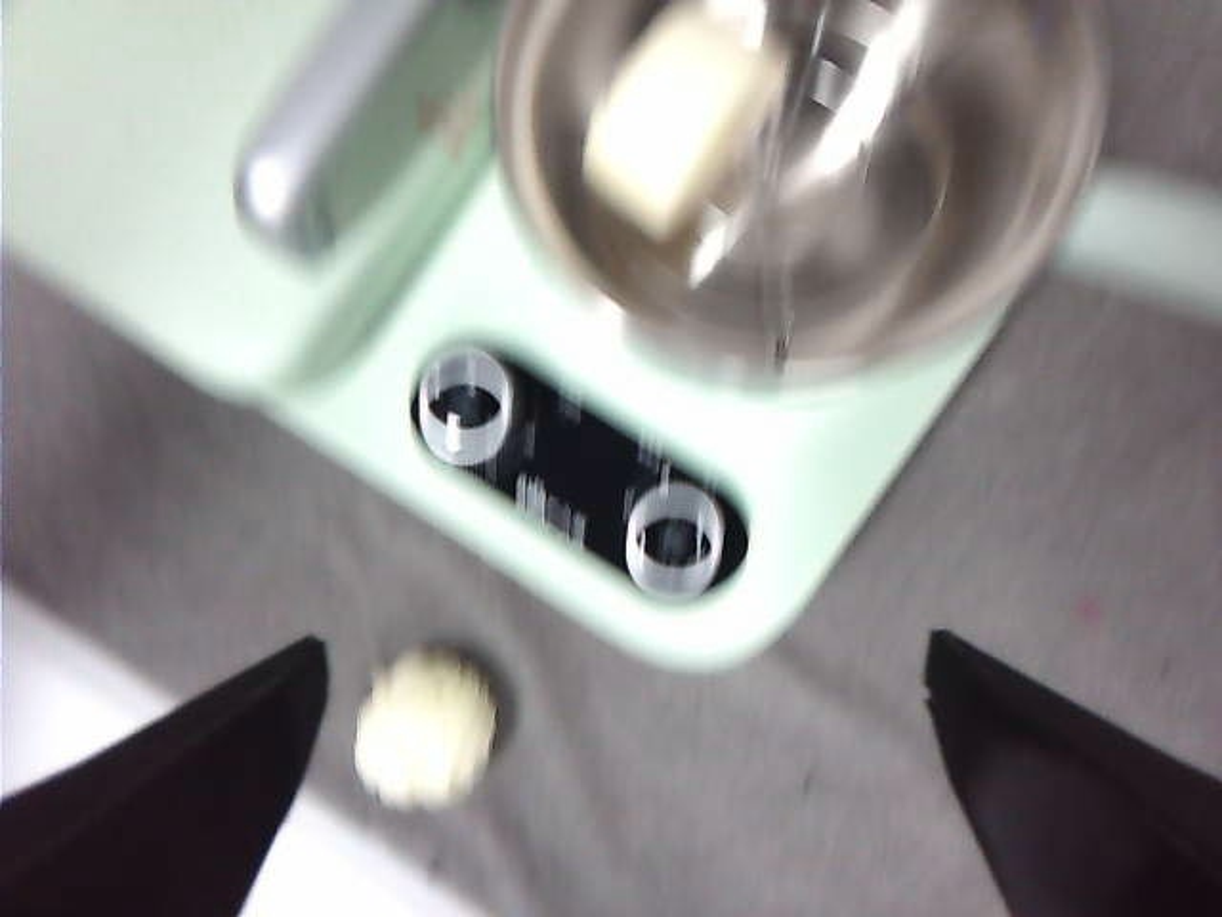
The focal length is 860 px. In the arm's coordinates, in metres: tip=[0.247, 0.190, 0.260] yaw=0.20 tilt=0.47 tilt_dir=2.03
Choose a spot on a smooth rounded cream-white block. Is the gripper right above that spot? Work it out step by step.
Smooth rounded cream-white block: pixel (690, 96)
Spot straight below the gripper: (688, 583)
Gap right in the picture ≈ 0.003 m
Gap up in the picture ≈ 0.136 m
Picture right, in the arm's axes = (cos(yaw), sin(yaw)) = (cos(0.20), sin(0.20)) = (0.980, 0.199)
Picture up, in the arm's axes = (-sin(yaw), cos(yaw)) = (-0.199, 0.980)
Move = gap right × picture right + gap up × picture up = 0.003 × (0.980, 0.199) + 0.136 × (-0.199, 0.980) = (-0.024, 0.134) m
Target = tip + move = (0.247, 0.190) + (-0.024, 0.134) = (0.223, 0.324) m
Length of the move = √((-0.024)² + 0.134²) = 0.136 m
Lined up (within 0.02 m)? 0.136 ≥ 0.02, so no
